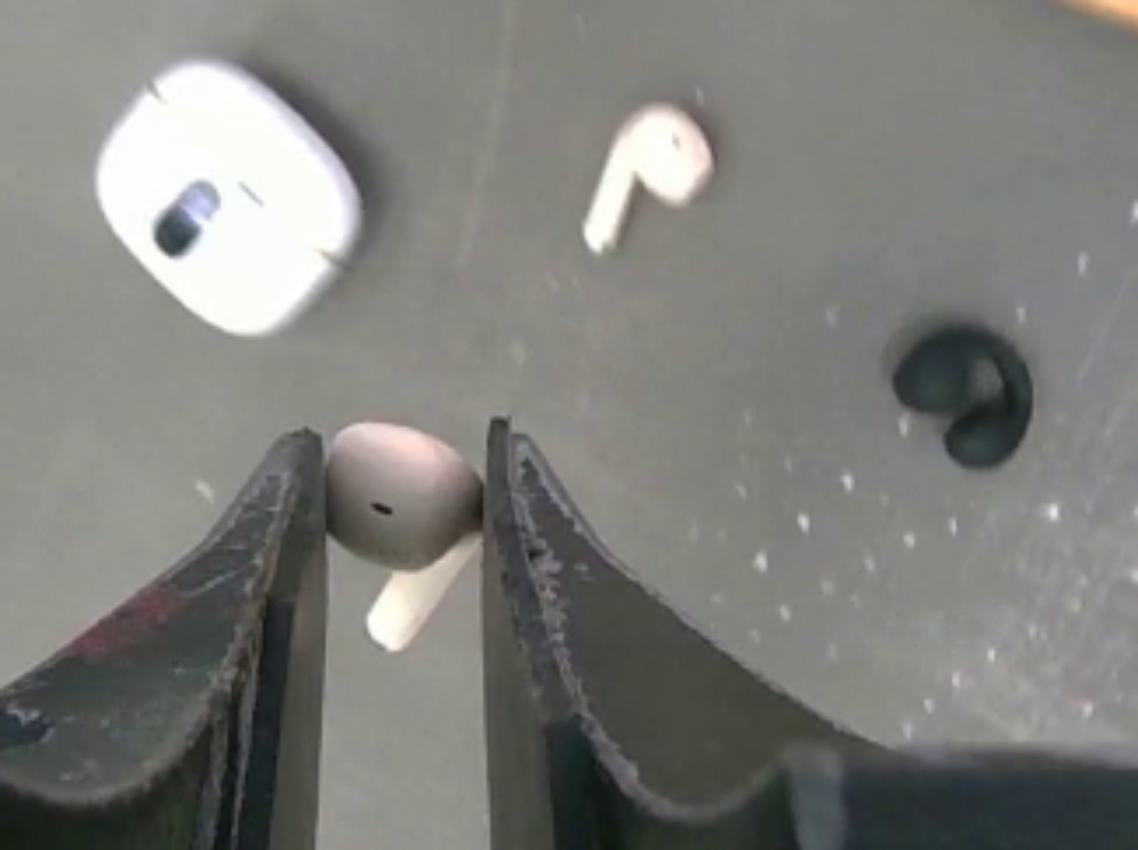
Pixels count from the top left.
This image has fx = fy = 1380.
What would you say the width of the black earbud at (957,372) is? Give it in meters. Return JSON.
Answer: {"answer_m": 0.018}
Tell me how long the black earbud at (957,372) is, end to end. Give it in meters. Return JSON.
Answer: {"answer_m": 0.026}
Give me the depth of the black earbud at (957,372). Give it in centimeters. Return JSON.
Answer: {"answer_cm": 25.4}
